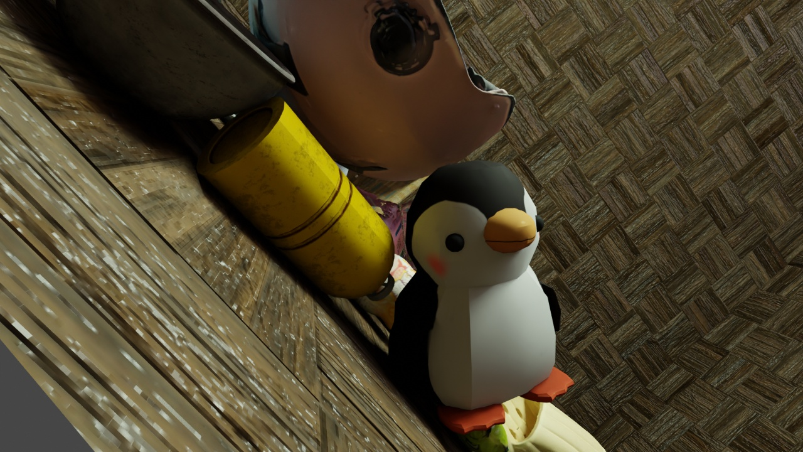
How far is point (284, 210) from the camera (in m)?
0.37
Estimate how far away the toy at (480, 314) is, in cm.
45.7
